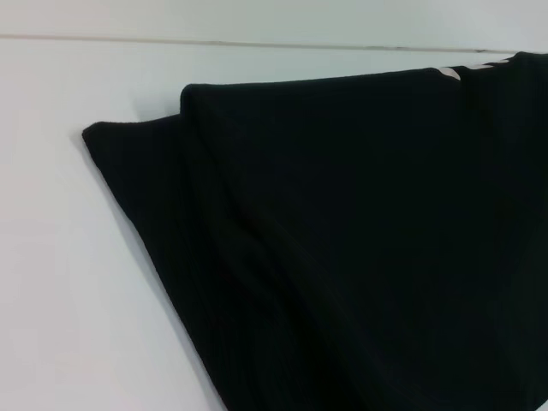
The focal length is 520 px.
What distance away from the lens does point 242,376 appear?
215mm

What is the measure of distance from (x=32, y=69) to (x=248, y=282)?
0.537ft

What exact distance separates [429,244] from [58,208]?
199mm

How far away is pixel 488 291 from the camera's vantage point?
0.966 ft

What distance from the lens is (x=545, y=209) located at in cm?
36.1

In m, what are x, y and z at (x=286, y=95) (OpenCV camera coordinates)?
(0.012, -0.073, 0.336)

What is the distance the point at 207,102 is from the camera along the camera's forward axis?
0.297 meters

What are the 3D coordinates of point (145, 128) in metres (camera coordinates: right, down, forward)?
(-0.065, -0.042, 0.277)

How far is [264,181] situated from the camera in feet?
0.905

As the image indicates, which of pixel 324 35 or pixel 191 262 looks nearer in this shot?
pixel 191 262

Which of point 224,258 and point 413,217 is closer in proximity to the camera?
point 224,258

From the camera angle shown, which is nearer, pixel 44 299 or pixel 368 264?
pixel 44 299

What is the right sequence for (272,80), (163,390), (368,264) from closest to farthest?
(163,390) → (368,264) → (272,80)

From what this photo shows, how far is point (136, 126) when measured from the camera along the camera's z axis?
0.275 meters

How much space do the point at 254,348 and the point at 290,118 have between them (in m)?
0.156

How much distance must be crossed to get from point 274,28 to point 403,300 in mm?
229

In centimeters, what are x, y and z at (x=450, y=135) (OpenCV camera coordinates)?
(13.1, -5.2, 37.7)

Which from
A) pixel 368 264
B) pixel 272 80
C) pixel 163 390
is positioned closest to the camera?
pixel 163 390

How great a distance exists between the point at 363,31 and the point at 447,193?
6.97 inches

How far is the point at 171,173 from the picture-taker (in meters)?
0.266

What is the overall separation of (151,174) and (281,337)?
0.103m

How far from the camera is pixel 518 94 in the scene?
0.442m

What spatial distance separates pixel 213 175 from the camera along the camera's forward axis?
0.267 meters
